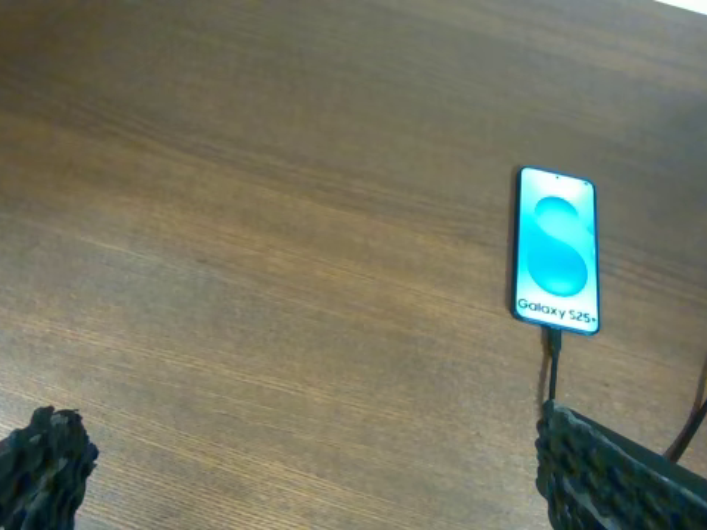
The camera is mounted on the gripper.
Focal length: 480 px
Question: Please tell me whether the spot at pixel (x=152, y=461) or the spot at pixel (x=248, y=137) is farther from the camera.
Answer: The farther one is the spot at pixel (x=248, y=137).

Question: I need to know which is nearer the camera, the spot at pixel (x=473, y=92) or the spot at pixel (x=46, y=111).
Answer: That would be the spot at pixel (x=46, y=111).

